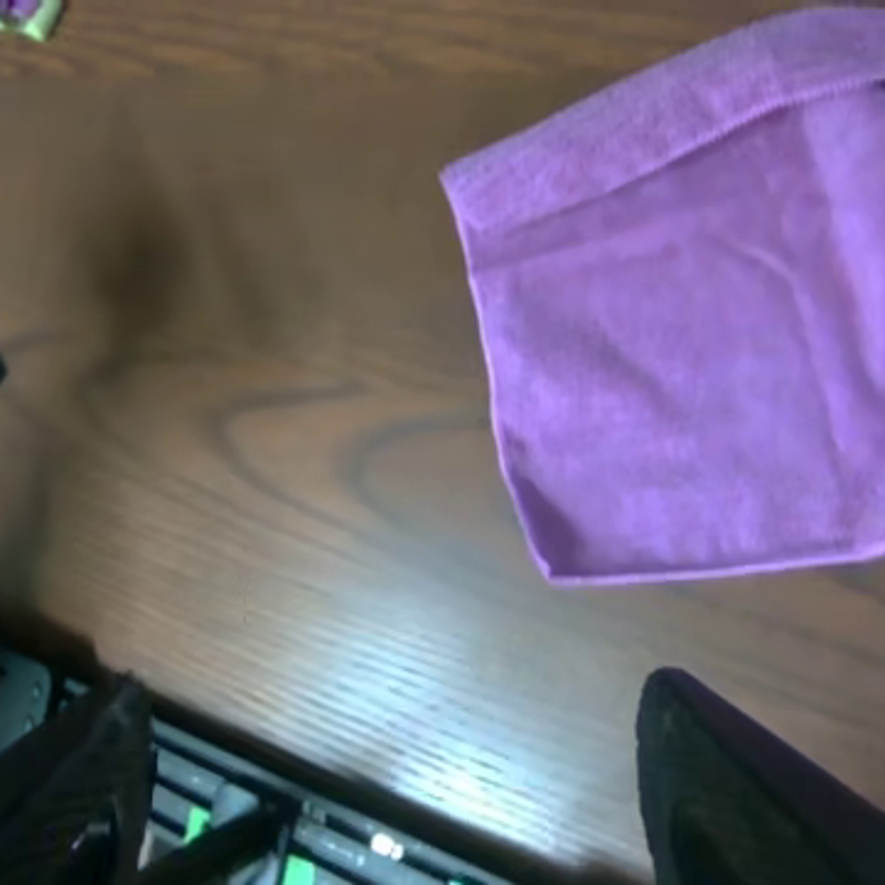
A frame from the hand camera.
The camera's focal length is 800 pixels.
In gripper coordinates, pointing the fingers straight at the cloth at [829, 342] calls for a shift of 0.191 metres to the right and 0.034 metres down.
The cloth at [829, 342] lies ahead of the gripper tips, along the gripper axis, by 0.259 metres.
